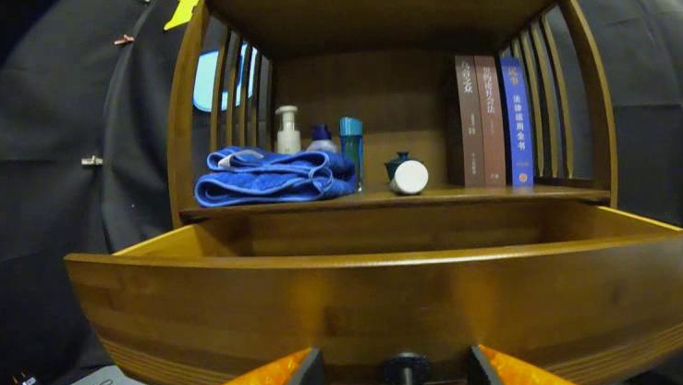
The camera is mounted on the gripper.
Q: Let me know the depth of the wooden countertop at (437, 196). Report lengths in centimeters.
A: 28.8cm
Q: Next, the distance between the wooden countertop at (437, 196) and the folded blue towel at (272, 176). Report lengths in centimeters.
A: 18.0cm
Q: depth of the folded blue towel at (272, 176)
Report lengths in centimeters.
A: 33.4cm
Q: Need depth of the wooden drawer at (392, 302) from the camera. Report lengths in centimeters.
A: 12.8cm
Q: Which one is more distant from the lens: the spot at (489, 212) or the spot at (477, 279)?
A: The spot at (489, 212)
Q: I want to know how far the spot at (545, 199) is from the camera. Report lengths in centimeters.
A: 26.9cm
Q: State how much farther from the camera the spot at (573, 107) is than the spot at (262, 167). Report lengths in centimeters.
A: 41.0cm
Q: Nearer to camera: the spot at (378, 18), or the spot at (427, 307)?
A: The spot at (427, 307)
